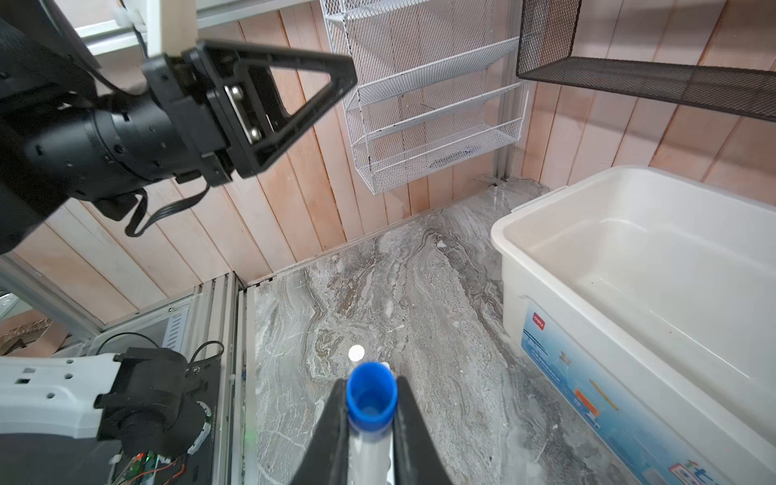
To slide the white bin near 639,263 to the horizontal centre of the photo, which way should it move, right or left?
A: left
B: right
Answer: A
Hooking the white bin near 639,263 and towing it rightward across the picture would take it which way, away from the centre or toward the centre?
A: toward the centre
B: away from the centre
Answer: B
